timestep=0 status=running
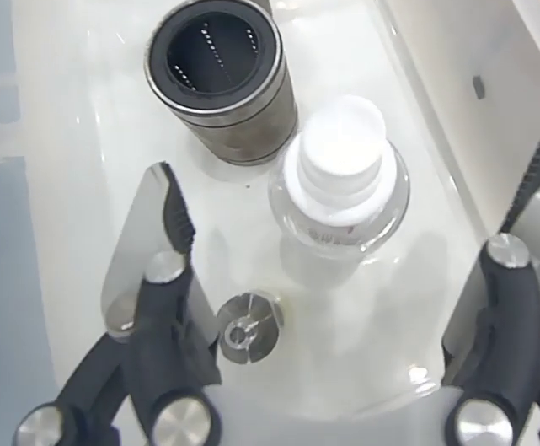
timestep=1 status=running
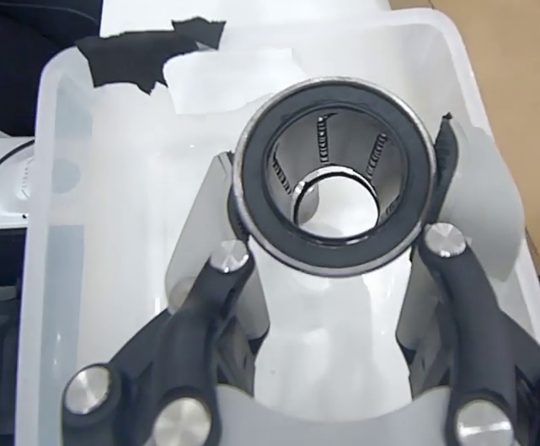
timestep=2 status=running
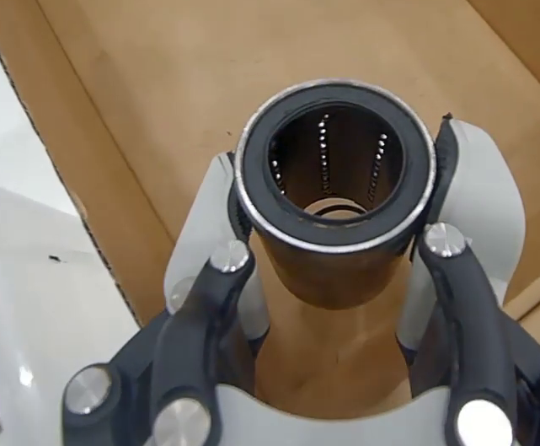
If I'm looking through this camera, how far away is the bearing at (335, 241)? 9.7 cm
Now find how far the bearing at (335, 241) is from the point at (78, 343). 9.1 cm
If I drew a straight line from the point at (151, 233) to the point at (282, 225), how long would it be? 10.3 cm
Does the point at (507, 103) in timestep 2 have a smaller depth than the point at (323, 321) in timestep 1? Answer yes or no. yes
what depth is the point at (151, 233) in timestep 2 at 18.9 cm
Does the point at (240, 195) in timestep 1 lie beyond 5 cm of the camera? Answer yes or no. yes
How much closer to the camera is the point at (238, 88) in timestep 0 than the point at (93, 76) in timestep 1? 5.9 cm
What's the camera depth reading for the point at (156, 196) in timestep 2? 20.8 cm
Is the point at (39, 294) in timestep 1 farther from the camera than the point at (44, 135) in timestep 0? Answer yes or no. no
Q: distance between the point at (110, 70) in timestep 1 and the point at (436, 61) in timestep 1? 16.1 cm
